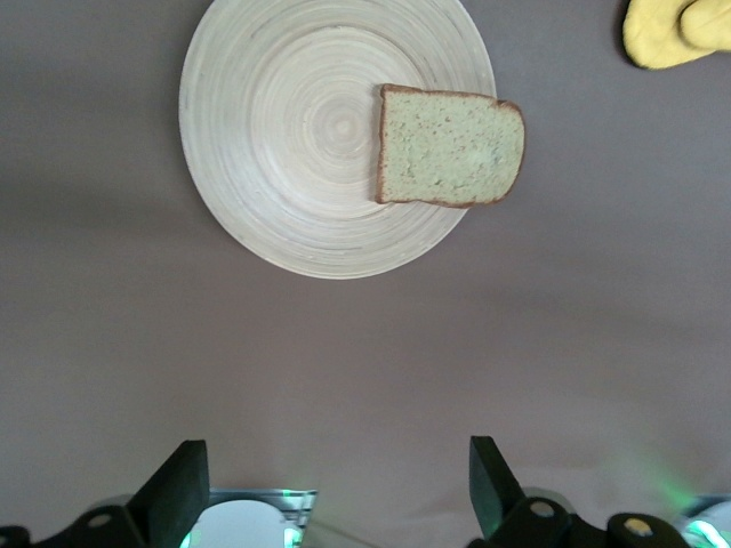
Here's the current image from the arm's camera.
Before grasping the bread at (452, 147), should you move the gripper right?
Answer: Yep.
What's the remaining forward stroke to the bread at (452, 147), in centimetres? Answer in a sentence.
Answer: The axial distance from the jaws to the bread at (452, 147) is 28.8 centimetres.
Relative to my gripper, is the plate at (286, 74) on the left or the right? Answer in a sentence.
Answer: For alignment with the plate at (286, 74), the direction of travel is left.
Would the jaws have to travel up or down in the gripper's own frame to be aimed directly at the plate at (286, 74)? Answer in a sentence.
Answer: In the tool frame, pointing straight at the plate at (286, 74) requires the gripper to move up.
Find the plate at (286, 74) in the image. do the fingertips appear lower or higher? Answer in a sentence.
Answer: In the image, the fingertips appear lower than the plate at (286, 74).
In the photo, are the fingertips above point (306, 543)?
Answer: Yep.
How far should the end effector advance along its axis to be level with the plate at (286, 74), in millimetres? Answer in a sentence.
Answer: Along where the gripper points, the separation between its tips and the plate at (286, 74) is 268 millimetres.
